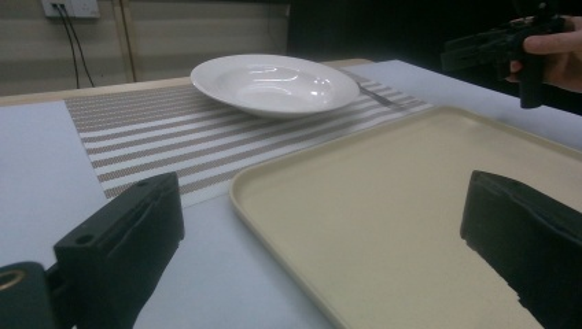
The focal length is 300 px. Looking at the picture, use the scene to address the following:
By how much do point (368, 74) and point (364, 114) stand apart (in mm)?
205

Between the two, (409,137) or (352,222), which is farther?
(409,137)

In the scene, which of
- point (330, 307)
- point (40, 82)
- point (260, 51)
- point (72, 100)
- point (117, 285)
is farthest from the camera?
point (260, 51)

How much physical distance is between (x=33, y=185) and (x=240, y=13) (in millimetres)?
1569

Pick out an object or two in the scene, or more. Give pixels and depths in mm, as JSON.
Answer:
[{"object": "tray", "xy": [412, 220], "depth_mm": 229}]

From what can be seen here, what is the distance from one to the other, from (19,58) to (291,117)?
125.5cm

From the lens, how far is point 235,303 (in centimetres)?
16.0

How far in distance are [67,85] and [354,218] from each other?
4.602 ft

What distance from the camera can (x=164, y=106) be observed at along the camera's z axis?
35.9 cm

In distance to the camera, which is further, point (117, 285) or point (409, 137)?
point (409, 137)

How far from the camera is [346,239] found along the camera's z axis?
0.206 meters

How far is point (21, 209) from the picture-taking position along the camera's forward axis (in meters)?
0.200

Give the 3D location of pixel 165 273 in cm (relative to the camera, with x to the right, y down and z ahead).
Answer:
(-7.2, 6.3, 17.1)

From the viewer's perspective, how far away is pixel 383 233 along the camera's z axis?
214 mm

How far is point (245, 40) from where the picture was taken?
1.643 meters

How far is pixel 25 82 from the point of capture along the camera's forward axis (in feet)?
3.614

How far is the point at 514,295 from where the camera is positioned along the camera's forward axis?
0.180 m

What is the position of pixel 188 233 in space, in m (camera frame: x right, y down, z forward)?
(-0.067, 0.047, 0.198)
